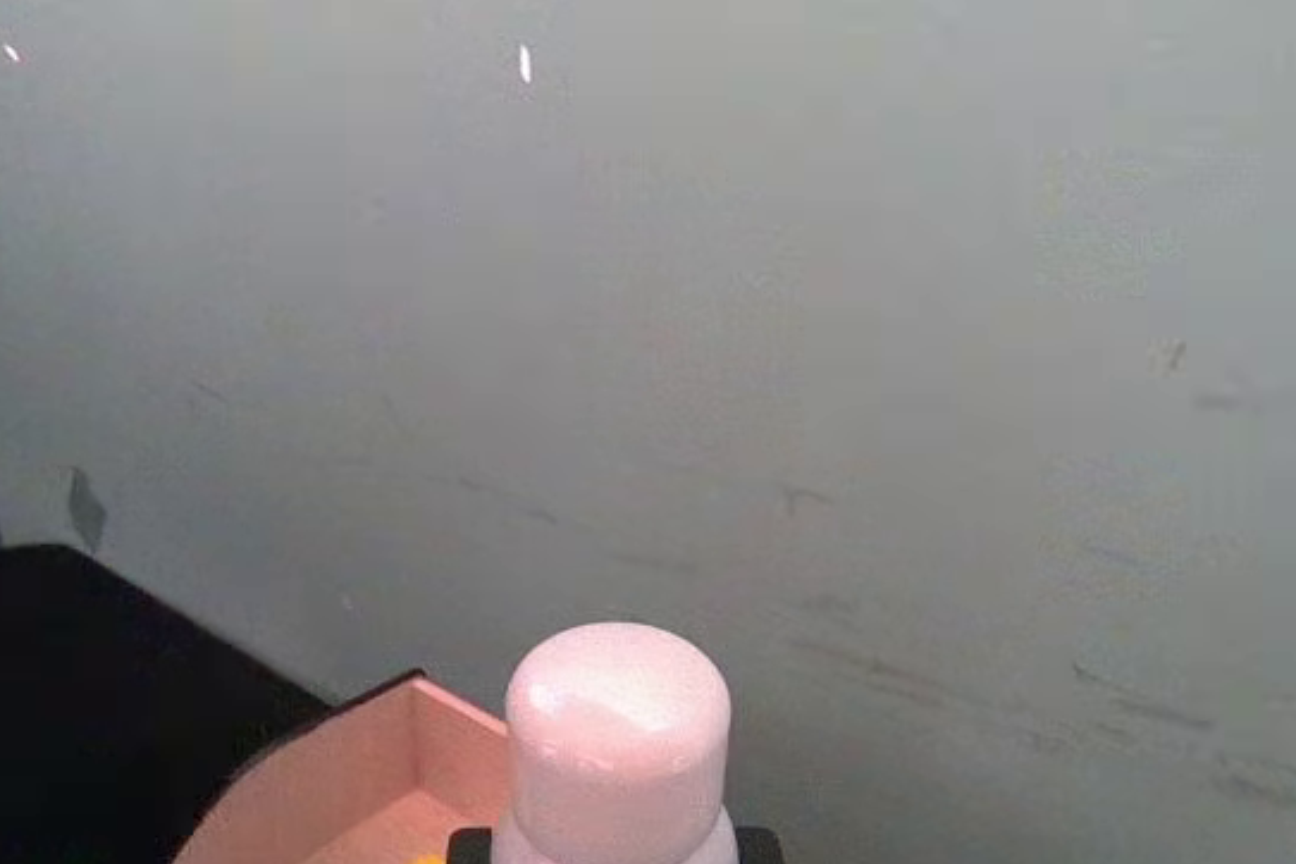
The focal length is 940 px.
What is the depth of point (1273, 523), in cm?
25.3
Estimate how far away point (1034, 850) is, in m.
0.331
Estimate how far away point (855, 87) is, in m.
0.282
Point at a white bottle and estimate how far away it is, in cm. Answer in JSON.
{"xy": [614, 860], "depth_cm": 13.5}
